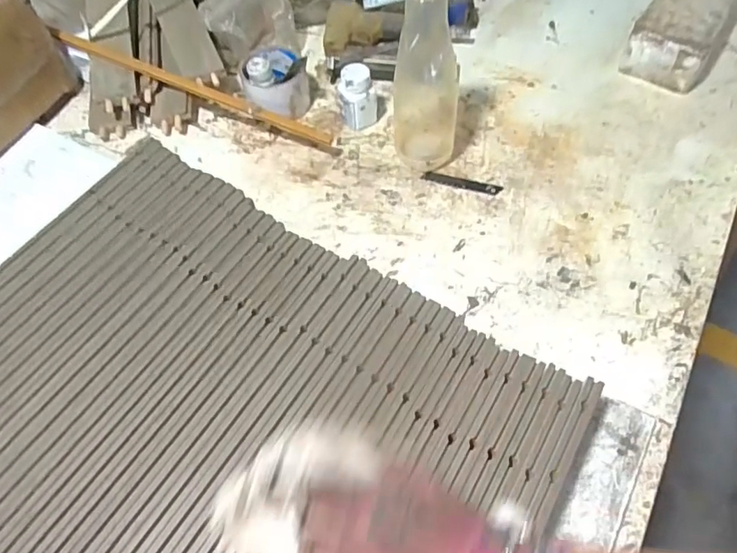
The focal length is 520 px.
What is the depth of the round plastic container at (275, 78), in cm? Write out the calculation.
Endpoints: (276, 46), (277, 114)
Real size ≈ 9.0 cm
Size in pixels = √((277 − 276)² + (114 − 46)²) = 68 px
Distance from the camera = focal length × real size ÷ size in pixels = 520 × 9.0 ÷ 68 = 68.8 cm
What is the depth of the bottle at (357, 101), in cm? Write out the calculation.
Endpoints: (349, 63), (365, 129)
Real size ≈ 8.6 cm
Size in pixels = √((365 − 349)² + (129 − 63)²) = 68 px
Distance from the camera = focal length × real size ÷ size in pixels = 520 × 8.6 ÷ 68 = 65.8 cm
